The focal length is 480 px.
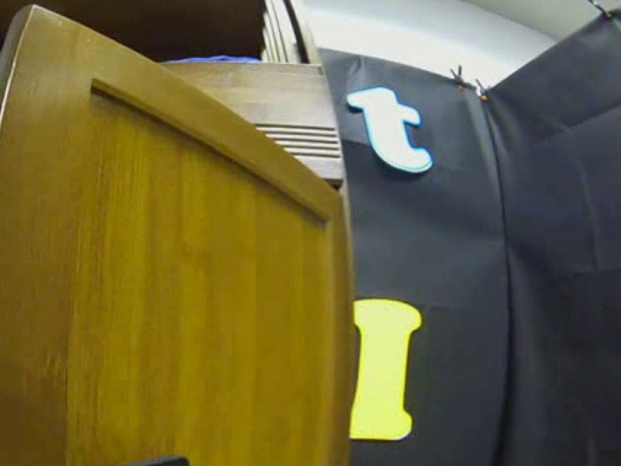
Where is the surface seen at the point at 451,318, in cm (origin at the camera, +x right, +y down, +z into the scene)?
(31.3, 18.4, 96.9)

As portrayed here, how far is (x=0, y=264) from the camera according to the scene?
10.6 cm

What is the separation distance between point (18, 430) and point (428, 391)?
3.027ft

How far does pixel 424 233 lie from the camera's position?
3.361ft

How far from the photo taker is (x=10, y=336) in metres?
0.10

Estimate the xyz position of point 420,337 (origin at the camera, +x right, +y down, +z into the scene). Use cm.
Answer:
(23.6, 22.7, 93.7)

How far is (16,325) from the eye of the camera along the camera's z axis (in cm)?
10.6

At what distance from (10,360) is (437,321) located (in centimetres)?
94.1

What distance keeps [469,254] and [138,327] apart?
0.98 m

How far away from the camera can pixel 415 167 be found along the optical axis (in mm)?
1082

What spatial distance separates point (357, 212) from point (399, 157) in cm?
20.8

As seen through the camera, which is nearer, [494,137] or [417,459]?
[417,459]

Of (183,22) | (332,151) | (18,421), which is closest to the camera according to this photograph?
(18,421)

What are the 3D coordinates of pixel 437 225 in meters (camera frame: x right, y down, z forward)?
(0.290, -0.032, 1.040)

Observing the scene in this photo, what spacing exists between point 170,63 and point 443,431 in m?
0.90

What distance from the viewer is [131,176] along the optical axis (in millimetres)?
169

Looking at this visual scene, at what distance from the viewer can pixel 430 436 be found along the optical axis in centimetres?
87.6

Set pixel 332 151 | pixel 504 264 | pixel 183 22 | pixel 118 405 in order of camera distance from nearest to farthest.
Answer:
1. pixel 118 405
2. pixel 332 151
3. pixel 183 22
4. pixel 504 264

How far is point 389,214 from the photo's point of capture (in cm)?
102.1

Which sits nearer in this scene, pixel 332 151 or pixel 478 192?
pixel 332 151

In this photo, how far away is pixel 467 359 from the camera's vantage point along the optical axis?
0.95m

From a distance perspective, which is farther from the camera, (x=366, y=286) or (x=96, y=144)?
(x=366, y=286)

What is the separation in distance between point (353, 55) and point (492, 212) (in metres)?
0.58
